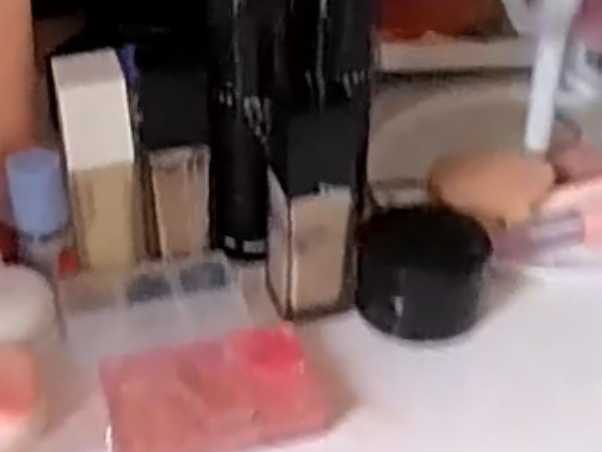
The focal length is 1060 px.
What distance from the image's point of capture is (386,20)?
68.4cm

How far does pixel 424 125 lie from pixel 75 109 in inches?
8.79

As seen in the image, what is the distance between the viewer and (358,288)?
1.601 ft

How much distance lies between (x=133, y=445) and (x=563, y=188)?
0.259m

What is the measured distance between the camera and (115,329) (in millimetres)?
461

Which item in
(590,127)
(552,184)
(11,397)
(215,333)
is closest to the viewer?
(11,397)

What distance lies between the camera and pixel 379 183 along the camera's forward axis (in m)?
0.560

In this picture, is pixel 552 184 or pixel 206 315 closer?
pixel 206 315

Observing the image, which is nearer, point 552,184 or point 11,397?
point 11,397

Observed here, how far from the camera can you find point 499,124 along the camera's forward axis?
59.3cm

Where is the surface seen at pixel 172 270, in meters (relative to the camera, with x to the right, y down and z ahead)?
(-0.061, 0.021, 0.499)

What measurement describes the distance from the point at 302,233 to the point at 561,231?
0.479 ft

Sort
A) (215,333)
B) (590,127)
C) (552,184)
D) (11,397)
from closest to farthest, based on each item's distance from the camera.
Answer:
(11,397), (215,333), (552,184), (590,127)

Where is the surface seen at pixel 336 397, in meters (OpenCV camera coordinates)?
(0.015, 0.072, 0.444)

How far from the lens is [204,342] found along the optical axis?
17.91 inches

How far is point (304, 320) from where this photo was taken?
475mm

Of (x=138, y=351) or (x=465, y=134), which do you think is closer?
(x=138, y=351)

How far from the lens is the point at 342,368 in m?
0.457

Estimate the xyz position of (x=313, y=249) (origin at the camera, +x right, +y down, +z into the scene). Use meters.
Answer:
(0.005, 0.010, 0.459)

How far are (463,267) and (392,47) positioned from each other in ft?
0.784

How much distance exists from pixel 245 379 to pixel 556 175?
0.209m

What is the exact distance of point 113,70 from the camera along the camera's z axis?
44.9 cm
